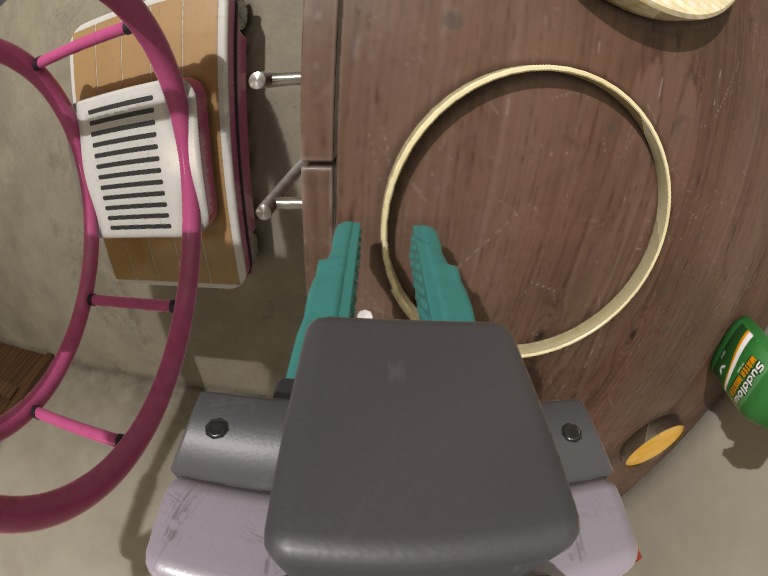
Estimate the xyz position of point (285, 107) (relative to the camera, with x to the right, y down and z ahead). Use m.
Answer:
(-0.263, -0.482, 0.831)

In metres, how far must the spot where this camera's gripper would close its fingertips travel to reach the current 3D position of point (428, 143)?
0.055

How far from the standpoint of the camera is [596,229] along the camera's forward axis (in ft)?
0.639

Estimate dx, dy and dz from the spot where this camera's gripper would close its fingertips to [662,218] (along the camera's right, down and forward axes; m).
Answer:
(0.185, -0.023, 0.013)

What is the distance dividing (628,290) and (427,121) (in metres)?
0.187

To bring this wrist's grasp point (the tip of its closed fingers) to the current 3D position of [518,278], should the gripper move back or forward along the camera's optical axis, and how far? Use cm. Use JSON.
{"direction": "forward", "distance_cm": 4.8}

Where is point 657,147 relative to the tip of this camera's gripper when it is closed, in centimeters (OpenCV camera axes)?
(16.1, -6.0, -1.4)

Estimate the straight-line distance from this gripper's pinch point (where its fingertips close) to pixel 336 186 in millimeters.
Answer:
56

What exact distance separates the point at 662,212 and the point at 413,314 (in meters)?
0.183

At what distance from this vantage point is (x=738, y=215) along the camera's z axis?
0.595 ft

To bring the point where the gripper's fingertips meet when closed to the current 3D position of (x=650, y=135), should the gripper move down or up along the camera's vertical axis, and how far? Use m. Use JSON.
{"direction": "up", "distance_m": 0.066}

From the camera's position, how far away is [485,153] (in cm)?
17.1

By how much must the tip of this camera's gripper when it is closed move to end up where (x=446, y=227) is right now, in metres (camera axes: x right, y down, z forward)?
(0.035, -0.011, 0.029)

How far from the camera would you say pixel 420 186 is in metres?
0.182

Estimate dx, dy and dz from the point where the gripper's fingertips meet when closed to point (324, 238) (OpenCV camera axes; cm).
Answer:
(-3.5, -0.6, 3.4)

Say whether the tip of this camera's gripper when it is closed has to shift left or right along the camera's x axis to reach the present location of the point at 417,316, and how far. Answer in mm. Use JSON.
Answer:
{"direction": "right", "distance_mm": 20}

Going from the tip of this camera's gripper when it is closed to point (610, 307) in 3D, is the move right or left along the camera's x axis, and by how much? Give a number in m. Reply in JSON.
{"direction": "right", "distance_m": 0.167}

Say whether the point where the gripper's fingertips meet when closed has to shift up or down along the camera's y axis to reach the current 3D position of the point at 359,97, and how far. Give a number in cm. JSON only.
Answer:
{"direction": "up", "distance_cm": 7.1}

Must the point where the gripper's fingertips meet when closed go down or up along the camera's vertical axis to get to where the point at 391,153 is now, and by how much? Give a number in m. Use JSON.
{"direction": "up", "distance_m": 0.046}

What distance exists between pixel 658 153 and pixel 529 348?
163 mm
